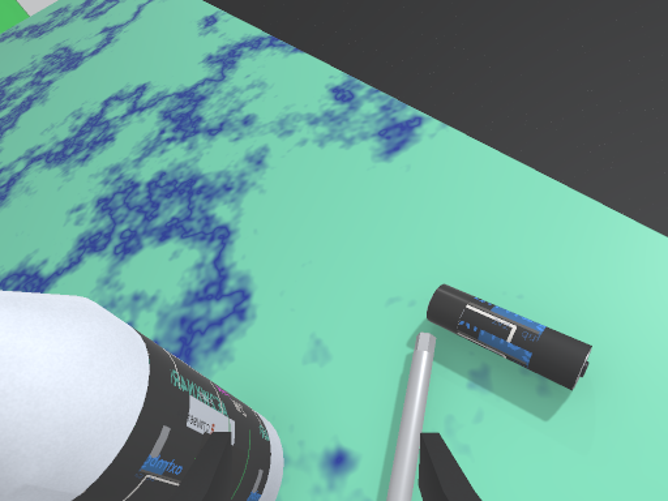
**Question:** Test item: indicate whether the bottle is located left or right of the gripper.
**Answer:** Left.

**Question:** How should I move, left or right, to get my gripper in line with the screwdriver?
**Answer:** Right.

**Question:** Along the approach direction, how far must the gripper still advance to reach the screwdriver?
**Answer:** 7.1 cm.

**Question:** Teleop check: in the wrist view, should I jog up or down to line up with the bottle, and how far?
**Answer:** 1.1 cm up.

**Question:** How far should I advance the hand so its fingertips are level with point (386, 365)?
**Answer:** 10.6 cm.

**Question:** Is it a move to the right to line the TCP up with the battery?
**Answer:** Yes.

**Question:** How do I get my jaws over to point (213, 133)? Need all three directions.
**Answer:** 11.1 cm to the left, 12.4 cm up, 32.5 cm forward.

